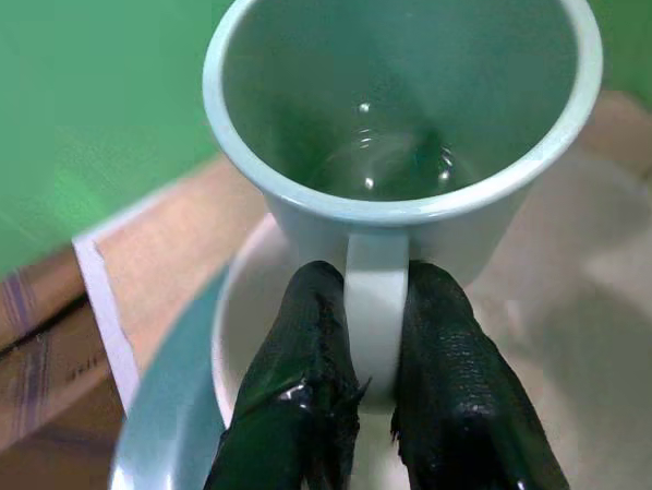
In terms of distance from the camera, by what margin does the spot at (174, 4) exceed the spot at (441, 112)? In centimetres, please. Leave out the unit.
11.0
Estimate the true distance between the spot at (174, 4) and the spot at (192, 269). In centimetres, please. Leave out the unit.
15.5
What distance separates the spot at (389, 408) from the camera? In centimetres, please. Leave out the unit.
7.6
What depth does the camera see the spot at (192, 269) at? In centimetres, please. Leave out the unit.
28.2
